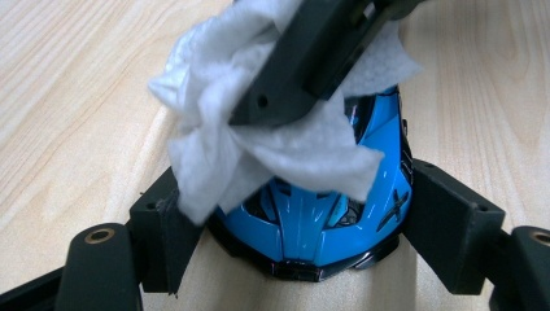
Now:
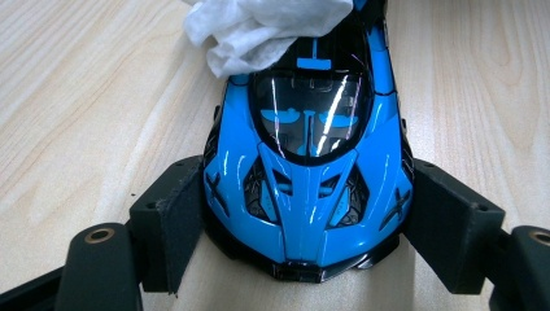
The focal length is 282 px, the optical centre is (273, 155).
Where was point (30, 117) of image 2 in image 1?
[42, 119]
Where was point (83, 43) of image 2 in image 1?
[91, 45]
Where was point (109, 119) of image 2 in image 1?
[117, 120]
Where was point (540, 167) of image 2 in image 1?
[546, 162]
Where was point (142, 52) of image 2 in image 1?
[147, 53]
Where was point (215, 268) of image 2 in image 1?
[222, 264]
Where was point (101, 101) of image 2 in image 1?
[109, 102]
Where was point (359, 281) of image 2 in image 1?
[363, 276]
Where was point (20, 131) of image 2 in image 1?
[32, 133]
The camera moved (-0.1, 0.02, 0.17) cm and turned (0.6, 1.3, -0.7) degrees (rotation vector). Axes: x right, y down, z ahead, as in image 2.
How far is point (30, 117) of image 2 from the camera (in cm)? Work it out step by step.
In image 1: (42, 119)
Lens distortion: small
With the camera's turn undone = (42, 119) rotated by (-0.6, -1.3, 0.7) degrees = (32, 118)
Disparity in x = 32 − 30 = 2 px, too small to triangulate
Estimated depth ≈ 12.6 cm
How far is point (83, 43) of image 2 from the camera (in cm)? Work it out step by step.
In image 1: (91, 45)
Lens distortion: small
With the camera's turn undone = (91, 45) rotated by (-0.6, -1.3, 0.7) degrees = (84, 44)
Disparity in x = 84 − 83 = 1 px, too small to triangulate
Estimated depth ≈ 15.0 cm
